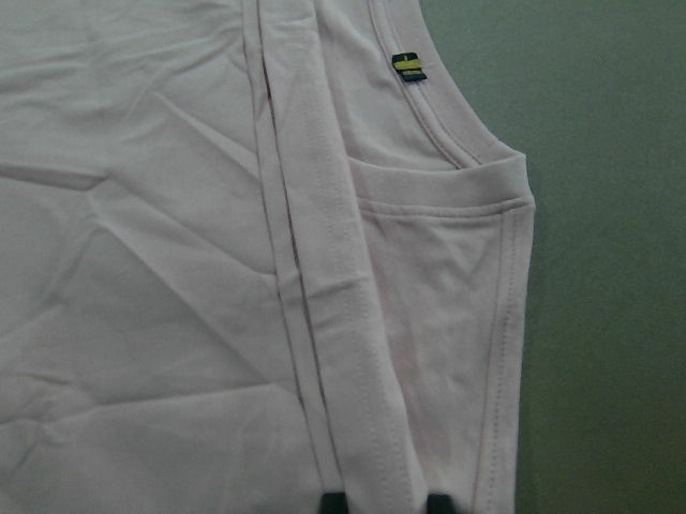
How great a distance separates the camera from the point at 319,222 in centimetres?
19.2

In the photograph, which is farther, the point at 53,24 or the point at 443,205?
the point at 53,24

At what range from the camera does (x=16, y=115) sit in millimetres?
212

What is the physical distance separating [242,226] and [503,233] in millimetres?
101

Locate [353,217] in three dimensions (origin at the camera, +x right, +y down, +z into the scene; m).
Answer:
(0.003, -0.015, 0.193)

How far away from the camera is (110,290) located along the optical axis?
0.183 metres

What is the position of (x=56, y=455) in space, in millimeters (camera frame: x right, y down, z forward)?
(-94, 65, 161)

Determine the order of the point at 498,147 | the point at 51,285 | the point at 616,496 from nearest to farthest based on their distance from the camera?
1. the point at 616,496
2. the point at 51,285
3. the point at 498,147

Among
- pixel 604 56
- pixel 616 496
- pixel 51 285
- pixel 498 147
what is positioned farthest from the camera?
pixel 604 56

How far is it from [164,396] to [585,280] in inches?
6.19

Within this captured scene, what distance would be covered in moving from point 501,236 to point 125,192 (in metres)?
0.149

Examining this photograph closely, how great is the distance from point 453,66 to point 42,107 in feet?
0.597

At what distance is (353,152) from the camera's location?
0.207 metres

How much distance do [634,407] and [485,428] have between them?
0.052 m

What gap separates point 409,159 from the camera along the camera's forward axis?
20.5cm

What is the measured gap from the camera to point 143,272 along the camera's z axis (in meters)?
0.185

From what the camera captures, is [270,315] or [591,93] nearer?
[270,315]

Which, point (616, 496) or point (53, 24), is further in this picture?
point (53, 24)

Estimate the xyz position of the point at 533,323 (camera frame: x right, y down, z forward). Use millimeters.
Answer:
(68, 25, 179)

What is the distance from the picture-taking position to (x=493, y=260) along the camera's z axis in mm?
188

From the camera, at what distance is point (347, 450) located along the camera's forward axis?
16.1cm

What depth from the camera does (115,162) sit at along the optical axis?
0.203 m

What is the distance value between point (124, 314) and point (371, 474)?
0.103 metres
